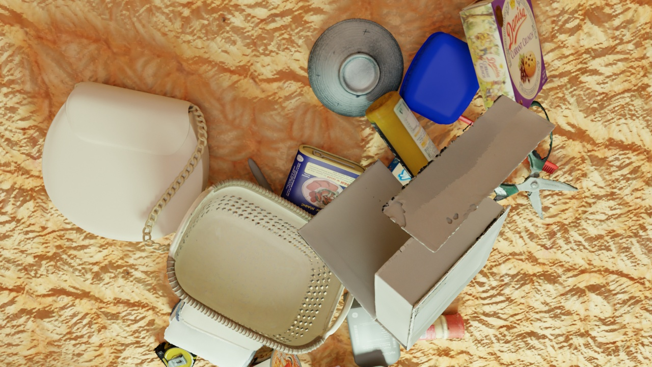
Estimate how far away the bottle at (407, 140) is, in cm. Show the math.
Endpoints: (377, 98), (426, 165)
True span ≈ 11.5 cm
Span in pixels = √((426 - 377)² + (165 - 98)²) = 83 px
Focal length ≈ 470 px
Distance from the camera = focal length × true span / span in pixels = 470 × 11.5 / 83 = 65.1 cm
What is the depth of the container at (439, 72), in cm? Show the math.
Endpoints: (463, 41), (422, 116)
True span ≈ 11.7 cm
Span in pixels = √((463 - 422)² + (116 - 41)²) = 85 px
Distance from the camera = focal length × true span / span in pixels = 470 × 11.7 / 85 = 64.7 cm
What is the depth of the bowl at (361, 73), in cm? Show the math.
Endpoints: (355, 18), (355, 117)
True span ≈ 13.4 cm
Span in pixels = 117 - 18 = 99 px
Distance from the camera = focal length × true span / span in pixels = 470 × 13.4 / 99 = 63.6 cm
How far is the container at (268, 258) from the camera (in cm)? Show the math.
Endpoints: (179, 227), (348, 311)
True span ≈ 26.4 cm
Span in pixels = √((348 - 179)² + (311 - 227)²) = 189 px
Distance from the camera = focal length × true span / span in pixels = 470 × 26.4 / 189 = 65.7 cm
